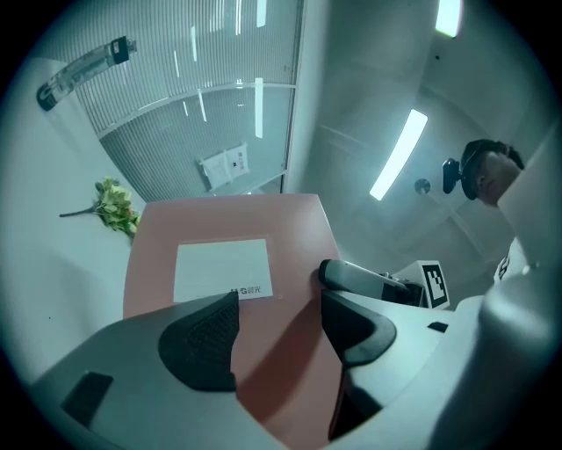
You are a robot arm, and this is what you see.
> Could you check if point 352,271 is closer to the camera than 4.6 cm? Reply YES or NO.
NO
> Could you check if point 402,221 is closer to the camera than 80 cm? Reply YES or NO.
NO
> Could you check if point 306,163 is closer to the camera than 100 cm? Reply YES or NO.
NO
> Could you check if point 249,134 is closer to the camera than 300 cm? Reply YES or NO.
YES
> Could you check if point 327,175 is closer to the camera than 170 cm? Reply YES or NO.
NO
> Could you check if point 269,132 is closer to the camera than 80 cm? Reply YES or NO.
NO
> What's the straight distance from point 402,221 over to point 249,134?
263 cm
